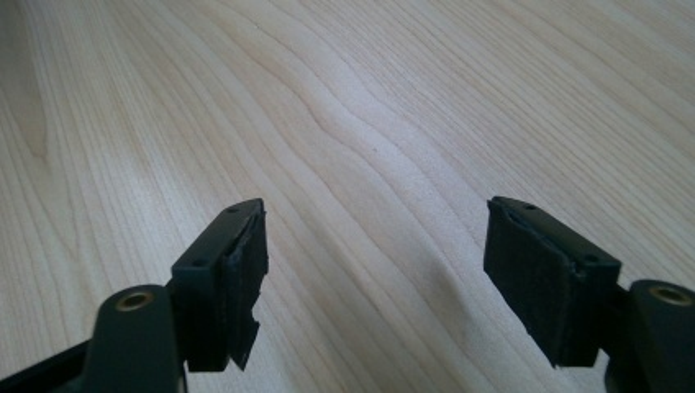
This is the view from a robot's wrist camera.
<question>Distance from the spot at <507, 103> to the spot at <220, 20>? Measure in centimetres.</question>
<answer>14.2</answer>
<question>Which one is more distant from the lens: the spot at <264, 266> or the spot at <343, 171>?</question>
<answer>spot at <343, 171></answer>
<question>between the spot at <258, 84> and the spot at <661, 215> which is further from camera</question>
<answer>spot at <258, 84></answer>
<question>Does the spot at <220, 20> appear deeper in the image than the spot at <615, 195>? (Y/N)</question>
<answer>Y.</answer>
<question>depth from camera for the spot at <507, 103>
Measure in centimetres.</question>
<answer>15.0</answer>
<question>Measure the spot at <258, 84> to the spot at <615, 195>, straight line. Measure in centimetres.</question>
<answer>15.2</answer>
